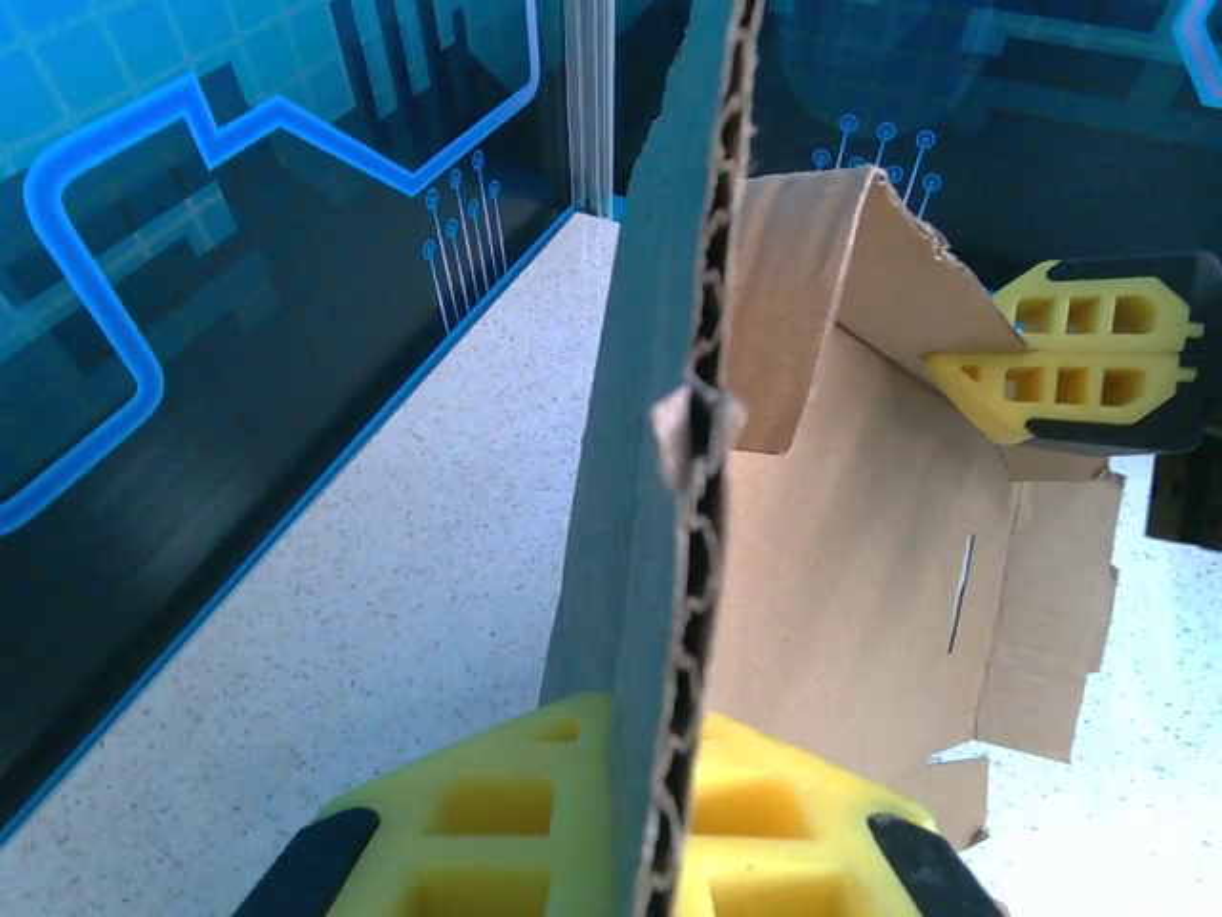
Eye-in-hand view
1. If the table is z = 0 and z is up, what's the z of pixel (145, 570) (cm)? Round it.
5
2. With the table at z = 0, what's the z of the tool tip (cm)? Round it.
37
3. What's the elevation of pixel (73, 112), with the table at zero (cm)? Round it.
30
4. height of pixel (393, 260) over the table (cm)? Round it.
10
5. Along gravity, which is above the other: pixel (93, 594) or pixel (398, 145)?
pixel (398, 145)
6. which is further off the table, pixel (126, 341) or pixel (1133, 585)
pixel (126, 341)
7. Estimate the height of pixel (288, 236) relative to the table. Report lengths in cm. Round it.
18
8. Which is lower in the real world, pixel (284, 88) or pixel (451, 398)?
pixel (451, 398)
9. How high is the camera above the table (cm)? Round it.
46
